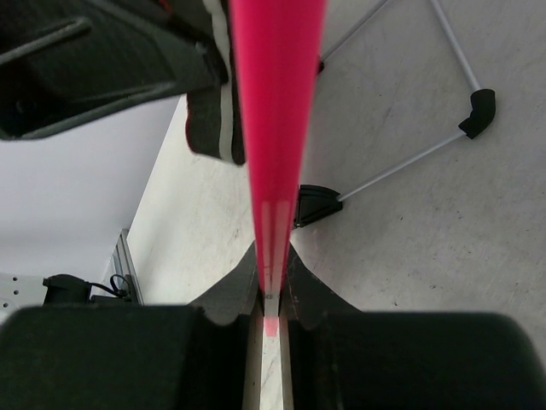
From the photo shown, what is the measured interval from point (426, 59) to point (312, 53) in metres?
0.214

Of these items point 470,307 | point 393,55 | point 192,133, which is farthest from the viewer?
point 393,55

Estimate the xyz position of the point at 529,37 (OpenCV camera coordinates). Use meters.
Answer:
(0.130, -0.088, 0.168)

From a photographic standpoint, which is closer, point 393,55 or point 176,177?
point 393,55

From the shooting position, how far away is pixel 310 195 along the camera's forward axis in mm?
247

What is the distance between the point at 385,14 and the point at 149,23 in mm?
235

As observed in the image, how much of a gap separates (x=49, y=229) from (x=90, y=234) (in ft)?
0.270

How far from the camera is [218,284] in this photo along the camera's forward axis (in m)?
0.095

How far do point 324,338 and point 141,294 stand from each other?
1.950 ft

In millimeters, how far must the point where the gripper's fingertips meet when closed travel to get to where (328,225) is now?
108

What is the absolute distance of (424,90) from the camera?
0.690 ft

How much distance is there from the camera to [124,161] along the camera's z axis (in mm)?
759

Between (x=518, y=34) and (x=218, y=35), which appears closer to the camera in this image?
(x=218, y=35)

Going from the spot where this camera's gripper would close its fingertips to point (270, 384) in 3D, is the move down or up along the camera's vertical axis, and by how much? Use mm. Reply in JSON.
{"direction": "down", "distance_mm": 115}

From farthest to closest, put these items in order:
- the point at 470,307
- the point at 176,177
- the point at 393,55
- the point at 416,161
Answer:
the point at 176,177, the point at 393,55, the point at 416,161, the point at 470,307

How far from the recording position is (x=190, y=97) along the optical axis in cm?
10.0

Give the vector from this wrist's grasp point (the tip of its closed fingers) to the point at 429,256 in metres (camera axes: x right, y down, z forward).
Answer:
(0.085, 0.008, 0.030)

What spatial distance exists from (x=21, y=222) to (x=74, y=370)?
0.853 metres

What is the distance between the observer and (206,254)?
0.399 m

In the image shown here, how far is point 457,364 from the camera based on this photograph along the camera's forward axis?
30mm

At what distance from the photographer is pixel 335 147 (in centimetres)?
26.4

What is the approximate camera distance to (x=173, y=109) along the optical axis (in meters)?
0.772

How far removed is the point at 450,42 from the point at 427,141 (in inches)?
2.52

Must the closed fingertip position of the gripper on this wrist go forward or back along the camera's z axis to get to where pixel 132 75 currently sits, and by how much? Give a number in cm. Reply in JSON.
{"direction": "back", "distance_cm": 5.1}

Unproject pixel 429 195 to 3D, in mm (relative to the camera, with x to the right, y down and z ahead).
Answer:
(89, -8, 189)

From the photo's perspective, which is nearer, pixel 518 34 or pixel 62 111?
pixel 62 111

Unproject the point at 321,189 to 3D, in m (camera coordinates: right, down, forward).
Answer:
(0.035, -0.015, 0.246)
